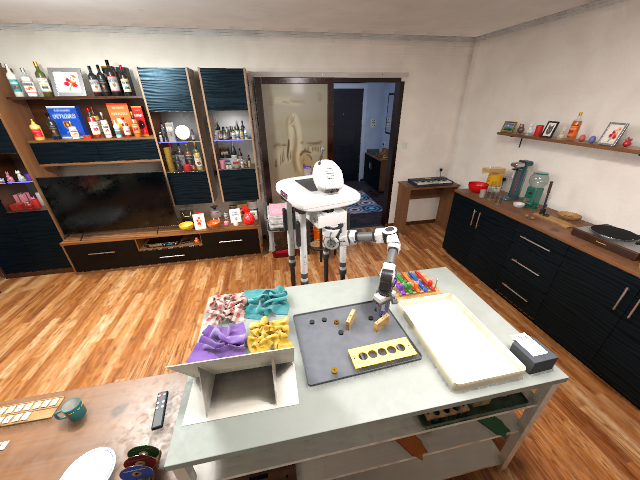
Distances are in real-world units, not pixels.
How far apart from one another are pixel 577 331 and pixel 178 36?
4.492 meters

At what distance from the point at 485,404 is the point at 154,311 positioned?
109.29 inches

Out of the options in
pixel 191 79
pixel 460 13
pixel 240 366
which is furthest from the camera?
pixel 191 79

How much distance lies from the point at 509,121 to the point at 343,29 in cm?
202.0

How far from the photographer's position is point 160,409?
1.331 meters

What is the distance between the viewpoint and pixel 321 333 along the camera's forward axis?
132.2cm

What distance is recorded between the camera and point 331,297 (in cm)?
156.8

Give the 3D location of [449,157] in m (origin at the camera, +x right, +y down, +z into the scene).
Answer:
(1.934, -1.232, 3.984)

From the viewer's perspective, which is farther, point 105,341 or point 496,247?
point 496,247

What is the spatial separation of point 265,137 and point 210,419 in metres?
3.048

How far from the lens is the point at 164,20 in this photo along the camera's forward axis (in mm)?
2474

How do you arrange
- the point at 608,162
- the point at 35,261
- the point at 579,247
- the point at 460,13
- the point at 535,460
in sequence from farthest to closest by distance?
the point at 35,261 > the point at 460,13 > the point at 608,162 > the point at 579,247 > the point at 535,460

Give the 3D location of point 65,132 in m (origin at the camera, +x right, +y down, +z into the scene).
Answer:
(-2.724, -1.151, 2.856)

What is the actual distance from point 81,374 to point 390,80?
167.56 inches

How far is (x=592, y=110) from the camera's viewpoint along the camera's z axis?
222.2 cm

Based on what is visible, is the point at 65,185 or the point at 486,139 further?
the point at 486,139

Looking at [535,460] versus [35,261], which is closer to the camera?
[535,460]

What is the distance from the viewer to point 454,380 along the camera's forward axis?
3.587 feet

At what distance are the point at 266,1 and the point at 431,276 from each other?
2367mm

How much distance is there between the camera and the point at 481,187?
2975 mm

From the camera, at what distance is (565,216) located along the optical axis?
91.66 inches

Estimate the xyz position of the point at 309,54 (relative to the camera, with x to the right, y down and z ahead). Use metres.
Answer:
(-0.121, -2.130, 3.064)

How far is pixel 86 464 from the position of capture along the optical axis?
44.98 inches
